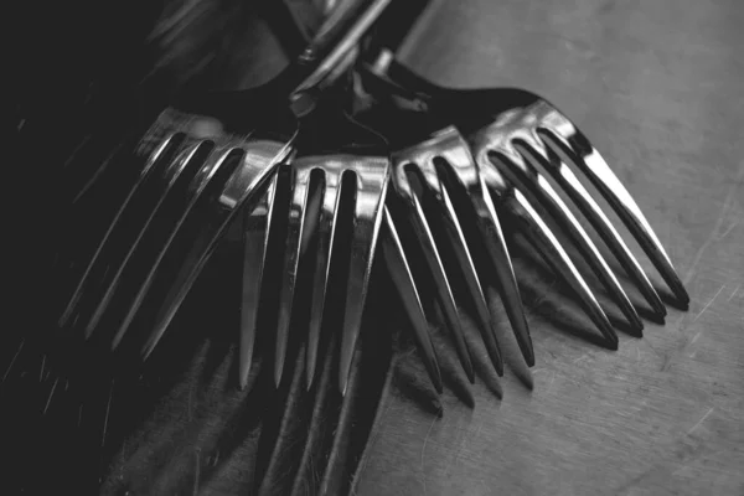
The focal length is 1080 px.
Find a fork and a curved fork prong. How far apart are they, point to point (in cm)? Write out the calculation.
Fork: pixel (513, 194), depth ≈ 19.0 cm
Curved fork prong: pixel (361, 263), depth ≈ 17.4 cm
Gap across the image ≈ 2.9 cm
Depth gap = 19.0 - 17.4 = 1.6 cm
Distance = √(gap across the image² + depth gap²) = √(2.9² + 1.6²) = 3.3 cm
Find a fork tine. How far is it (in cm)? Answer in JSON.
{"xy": [449, 217], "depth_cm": 18.3}
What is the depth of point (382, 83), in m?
0.22
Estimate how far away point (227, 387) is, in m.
0.18
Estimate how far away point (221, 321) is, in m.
0.18
